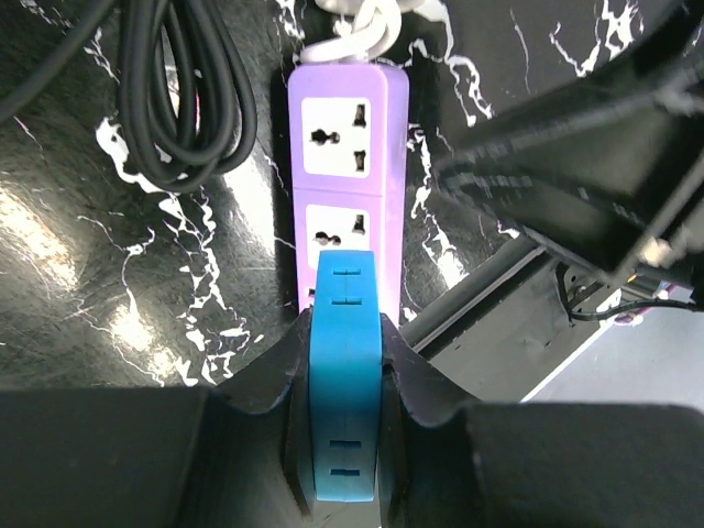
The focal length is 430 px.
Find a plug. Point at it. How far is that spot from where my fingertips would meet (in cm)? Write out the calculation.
Where the fingertips would meet: pixel (348, 323), depth ≈ 14.9 cm
Plug: pixel (348, 109), depth ≈ 18.8 cm
Ahead = object depth - fingertip depth = 18.8 - 14.9 = 3.9 cm
Right of the fingertips ≈ 0.0 cm
Down from the fingertips ≈ -8.9 cm
Total distance = √(ahead² + right² + down²) = √(3.9² + 0.0² + (-8.9)²) = 9.7 cm
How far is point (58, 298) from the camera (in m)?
0.201
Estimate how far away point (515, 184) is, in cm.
16.5
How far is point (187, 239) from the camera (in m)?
0.219
